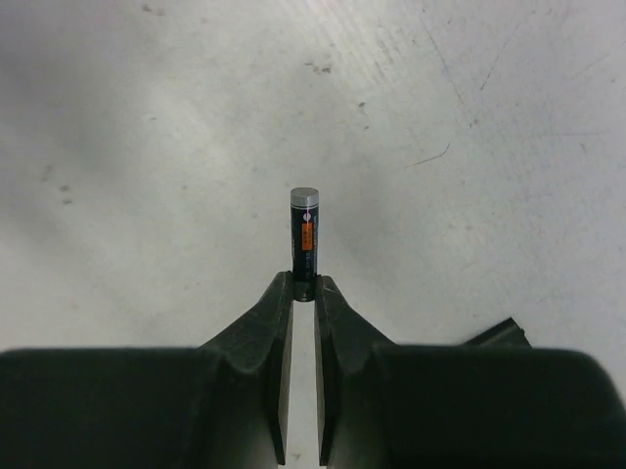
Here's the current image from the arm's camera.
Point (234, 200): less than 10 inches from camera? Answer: yep
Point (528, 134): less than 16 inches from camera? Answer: yep
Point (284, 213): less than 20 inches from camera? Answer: yep
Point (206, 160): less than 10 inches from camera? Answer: yep
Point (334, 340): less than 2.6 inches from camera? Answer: nope
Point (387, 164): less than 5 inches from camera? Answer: nope
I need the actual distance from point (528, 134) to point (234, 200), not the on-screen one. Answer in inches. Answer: 6.1 inches
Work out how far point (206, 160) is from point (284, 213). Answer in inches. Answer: 1.9 inches
